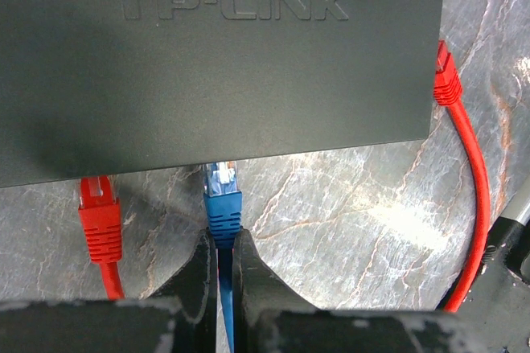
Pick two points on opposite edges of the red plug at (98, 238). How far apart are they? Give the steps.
Real span ≈ 1.1 cm
Edges: (86, 240), (120, 236)
Span in the image = √((120 − 86)² + (240 − 236)²) = 34 px
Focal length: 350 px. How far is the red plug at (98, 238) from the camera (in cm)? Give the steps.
Depth = focal length × real span ÷ span in the image = 350 × 1.1 ÷ 34 = 11.3 cm
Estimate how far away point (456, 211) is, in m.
0.196
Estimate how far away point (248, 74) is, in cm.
11.0
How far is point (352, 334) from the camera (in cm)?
3.2
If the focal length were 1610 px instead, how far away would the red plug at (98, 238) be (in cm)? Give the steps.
Depth = focal length × real span ÷ span in the image = 1610 × 1.1 ÷ 34 = 52.1 cm
